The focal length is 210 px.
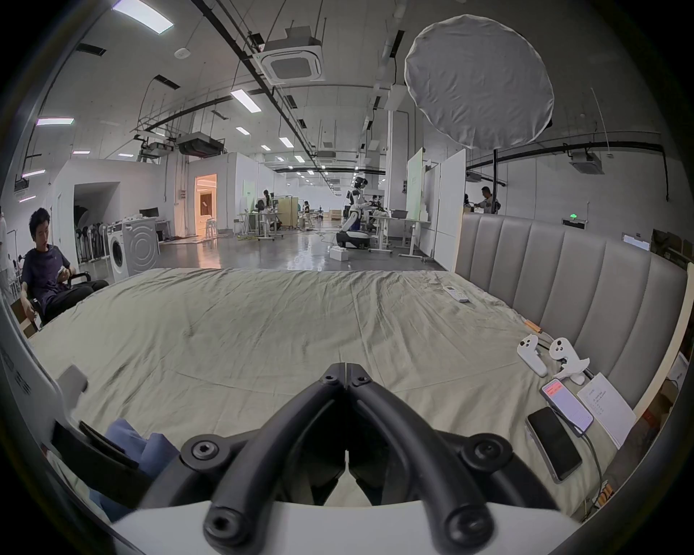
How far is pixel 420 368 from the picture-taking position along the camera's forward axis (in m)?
0.387

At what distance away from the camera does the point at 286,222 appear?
6939mm

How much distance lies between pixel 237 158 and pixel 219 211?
1974 millimetres

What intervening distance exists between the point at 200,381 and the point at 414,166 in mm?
4578

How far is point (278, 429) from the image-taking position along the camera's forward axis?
54mm

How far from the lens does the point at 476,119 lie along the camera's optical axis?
29.86 inches

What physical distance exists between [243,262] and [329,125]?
241.57 inches

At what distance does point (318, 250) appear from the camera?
4091 mm

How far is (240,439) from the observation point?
52mm

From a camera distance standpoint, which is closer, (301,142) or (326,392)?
(326,392)

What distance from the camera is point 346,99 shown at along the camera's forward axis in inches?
191.38

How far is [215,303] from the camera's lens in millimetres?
609

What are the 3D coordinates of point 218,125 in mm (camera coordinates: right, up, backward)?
(-4373, 5182, -4784)

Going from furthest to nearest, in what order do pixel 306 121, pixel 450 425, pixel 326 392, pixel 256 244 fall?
1. pixel 306 121
2. pixel 256 244
3. pixel 450 425
4. pixel 326 392

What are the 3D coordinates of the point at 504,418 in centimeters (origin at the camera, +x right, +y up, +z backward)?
(27.6, -24.7, -23.2)

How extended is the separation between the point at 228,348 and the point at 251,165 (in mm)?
8212

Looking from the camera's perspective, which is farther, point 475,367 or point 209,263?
point 209,263

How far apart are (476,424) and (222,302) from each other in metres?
0.767

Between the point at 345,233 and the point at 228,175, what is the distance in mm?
5029

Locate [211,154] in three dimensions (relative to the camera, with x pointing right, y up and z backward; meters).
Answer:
(-4.721, 4.267, -5.246)

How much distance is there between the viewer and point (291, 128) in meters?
5.188

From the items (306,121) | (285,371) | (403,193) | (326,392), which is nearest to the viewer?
(326,392)
